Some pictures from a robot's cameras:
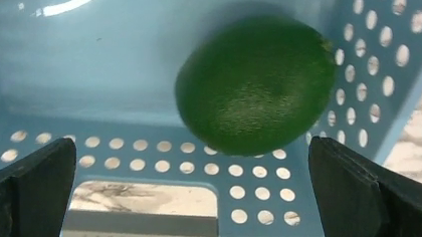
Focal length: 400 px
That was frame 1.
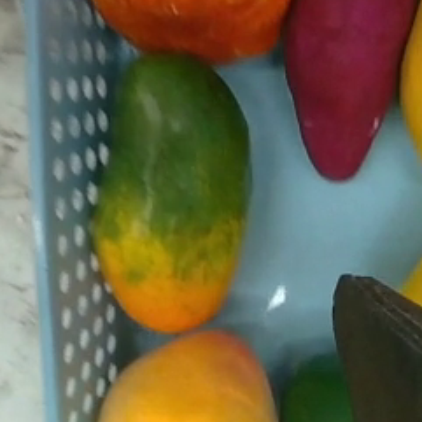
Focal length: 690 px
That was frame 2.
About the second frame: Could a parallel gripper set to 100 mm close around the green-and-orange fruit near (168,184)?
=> Yes
